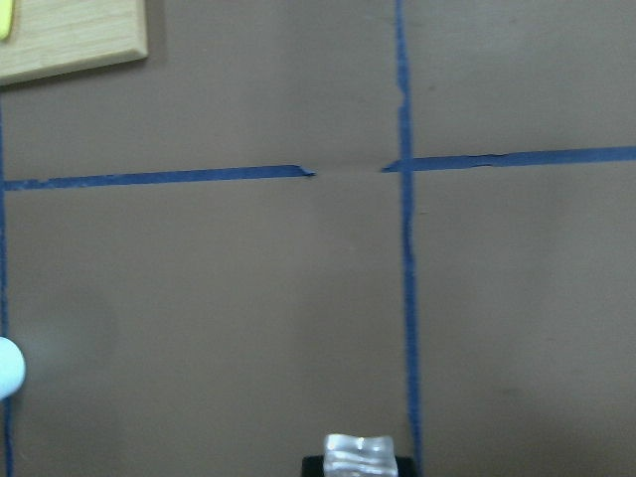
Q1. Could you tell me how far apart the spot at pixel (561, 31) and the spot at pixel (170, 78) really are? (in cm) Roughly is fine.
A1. 32 cm.

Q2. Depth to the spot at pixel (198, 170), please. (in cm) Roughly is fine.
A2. 40 cm.

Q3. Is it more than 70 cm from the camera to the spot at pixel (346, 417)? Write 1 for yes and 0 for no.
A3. 0

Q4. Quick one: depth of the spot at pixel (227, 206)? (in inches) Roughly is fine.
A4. 15 in.

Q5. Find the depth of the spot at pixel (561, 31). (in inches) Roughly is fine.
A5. 13 in.

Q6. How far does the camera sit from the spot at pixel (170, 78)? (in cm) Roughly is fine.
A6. 40 cm.

